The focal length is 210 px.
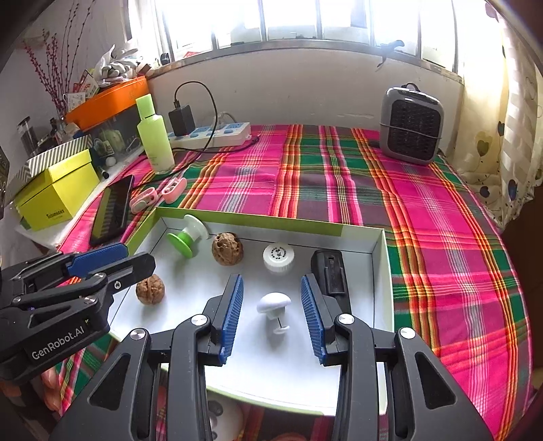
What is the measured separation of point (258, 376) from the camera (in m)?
0.124

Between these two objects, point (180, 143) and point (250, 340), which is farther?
point (180, 143)

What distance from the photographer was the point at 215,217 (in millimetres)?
203

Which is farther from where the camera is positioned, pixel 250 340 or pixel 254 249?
pixel 254 249

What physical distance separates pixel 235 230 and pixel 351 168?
21.1cm

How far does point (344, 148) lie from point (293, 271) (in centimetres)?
28.0

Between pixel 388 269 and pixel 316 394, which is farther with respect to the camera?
pixel 388 269

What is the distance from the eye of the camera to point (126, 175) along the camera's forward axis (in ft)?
1.257

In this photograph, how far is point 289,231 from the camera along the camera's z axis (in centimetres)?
19.0

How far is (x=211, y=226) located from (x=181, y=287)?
0.070 m

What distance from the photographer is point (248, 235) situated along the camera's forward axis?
207 mm

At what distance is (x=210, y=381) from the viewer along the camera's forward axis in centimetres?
12.1

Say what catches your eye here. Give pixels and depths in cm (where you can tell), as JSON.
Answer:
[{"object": "yellow box", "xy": [56, 193]}, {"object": "black clip", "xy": [331, 275], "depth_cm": 15.4}, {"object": "white cap", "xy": [279, 256], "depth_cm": 17.5}, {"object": "white mushroom-shaped pin", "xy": [274, 305], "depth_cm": 13.9}]

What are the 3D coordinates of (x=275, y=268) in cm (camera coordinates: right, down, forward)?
(0.4, 3.3, 17.0)

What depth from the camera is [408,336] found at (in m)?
0.061

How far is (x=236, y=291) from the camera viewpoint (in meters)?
0.102

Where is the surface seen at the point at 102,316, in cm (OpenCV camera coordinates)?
(-7.6, 4.0, 6.5)

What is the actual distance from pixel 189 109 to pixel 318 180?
1.144 ft
